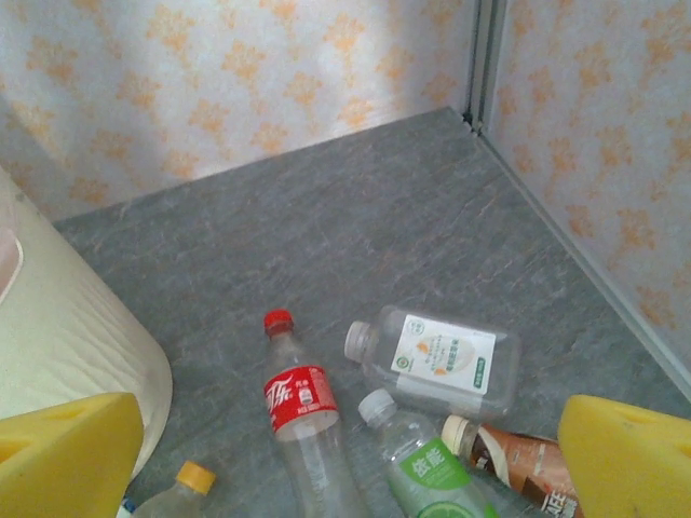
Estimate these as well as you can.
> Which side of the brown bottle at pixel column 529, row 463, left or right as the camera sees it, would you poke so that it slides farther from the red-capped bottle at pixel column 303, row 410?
left
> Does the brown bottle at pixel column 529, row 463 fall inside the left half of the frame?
no
